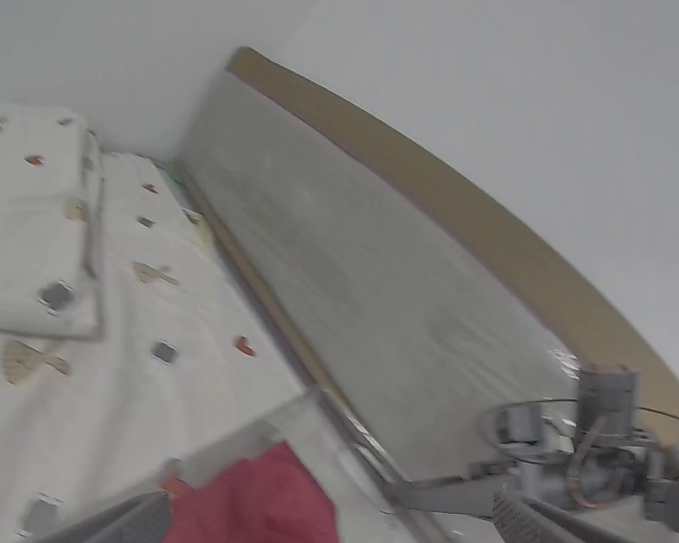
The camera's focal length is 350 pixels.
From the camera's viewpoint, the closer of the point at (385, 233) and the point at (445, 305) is the point at (445, 305).
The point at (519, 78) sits 59.1 centimeters from the camera.
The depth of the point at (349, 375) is 54.2 centimeters.
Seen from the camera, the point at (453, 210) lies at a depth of 52.6 centimeters.
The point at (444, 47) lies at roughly 68.8 centimeters from the camera.
